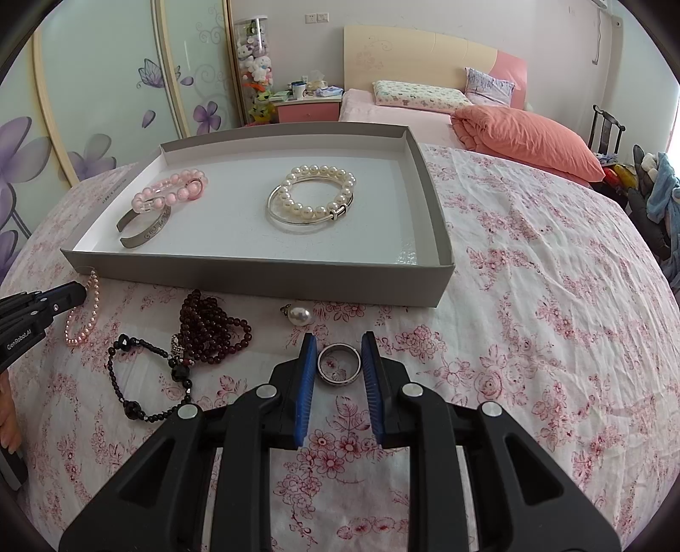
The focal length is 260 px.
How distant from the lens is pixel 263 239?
181 mm

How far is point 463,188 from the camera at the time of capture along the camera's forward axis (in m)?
0.23

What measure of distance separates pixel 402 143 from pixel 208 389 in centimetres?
28.0

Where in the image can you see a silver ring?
[338,362]

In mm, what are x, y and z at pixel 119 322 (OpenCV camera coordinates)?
(-158, 34, 136)

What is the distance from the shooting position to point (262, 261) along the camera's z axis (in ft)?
0.40

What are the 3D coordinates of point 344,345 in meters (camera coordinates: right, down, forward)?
(0.003, 0.035, 0.127)

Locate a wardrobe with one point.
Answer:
[106, 106]

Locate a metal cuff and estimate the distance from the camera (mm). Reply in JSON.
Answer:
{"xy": [144, 237], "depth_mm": 183}

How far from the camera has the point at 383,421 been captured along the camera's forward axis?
0.210 feet

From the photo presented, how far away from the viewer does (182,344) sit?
0.403ft

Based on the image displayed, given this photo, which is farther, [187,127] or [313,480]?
[187,127]

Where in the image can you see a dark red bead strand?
(212, 327)

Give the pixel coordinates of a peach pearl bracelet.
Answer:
(80, 322)

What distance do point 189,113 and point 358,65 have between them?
1.23 m

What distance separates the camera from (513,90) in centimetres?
134.0

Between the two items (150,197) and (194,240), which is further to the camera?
(150,197)

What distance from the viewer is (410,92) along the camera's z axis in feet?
4.38

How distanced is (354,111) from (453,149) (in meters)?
1.27

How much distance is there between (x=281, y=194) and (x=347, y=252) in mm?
79

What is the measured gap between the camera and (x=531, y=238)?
0.592 feet

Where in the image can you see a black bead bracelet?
(148, 377)

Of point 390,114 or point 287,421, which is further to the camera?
point 390,114
